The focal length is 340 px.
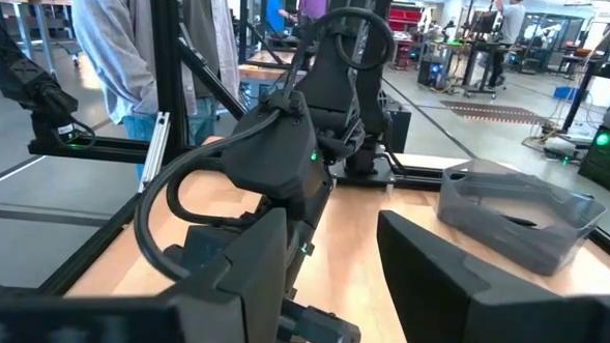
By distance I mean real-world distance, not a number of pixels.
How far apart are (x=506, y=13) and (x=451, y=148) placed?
274.4cm

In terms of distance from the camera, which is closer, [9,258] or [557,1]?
[9,258]

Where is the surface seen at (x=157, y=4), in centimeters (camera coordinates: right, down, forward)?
(-23.4, -26.5, 52.4)

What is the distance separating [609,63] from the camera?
3156 mm

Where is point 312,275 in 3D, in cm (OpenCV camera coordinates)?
(0.9, 12.6, 41.1)

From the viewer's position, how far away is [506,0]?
463.7 cm

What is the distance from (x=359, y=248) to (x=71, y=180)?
232.1 centimetres

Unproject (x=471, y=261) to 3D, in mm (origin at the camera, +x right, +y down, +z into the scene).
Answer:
(35, 19, 70)

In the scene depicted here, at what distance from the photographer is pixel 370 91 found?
21.95 inches

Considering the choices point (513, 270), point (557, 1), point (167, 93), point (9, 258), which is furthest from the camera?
point (557, 1)

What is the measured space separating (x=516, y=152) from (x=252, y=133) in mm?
3848

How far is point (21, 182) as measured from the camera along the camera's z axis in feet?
6.84

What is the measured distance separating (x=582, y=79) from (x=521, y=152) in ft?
3.19

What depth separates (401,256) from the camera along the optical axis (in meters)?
0.09

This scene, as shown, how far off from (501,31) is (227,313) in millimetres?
5786

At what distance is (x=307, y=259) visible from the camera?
43.6cm

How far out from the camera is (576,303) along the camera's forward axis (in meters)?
0.04

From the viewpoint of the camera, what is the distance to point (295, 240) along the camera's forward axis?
0.886 feet

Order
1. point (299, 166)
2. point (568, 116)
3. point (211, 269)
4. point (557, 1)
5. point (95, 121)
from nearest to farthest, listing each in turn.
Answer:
point (211, 269) → point (299, 166) → point (95, 121) → point (568, 116) → point (557, 1)

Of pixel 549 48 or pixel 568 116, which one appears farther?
pixel 549 48

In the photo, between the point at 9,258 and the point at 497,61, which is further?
the point at 497,61

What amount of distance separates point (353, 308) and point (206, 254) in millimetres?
211

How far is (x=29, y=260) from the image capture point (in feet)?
4.92
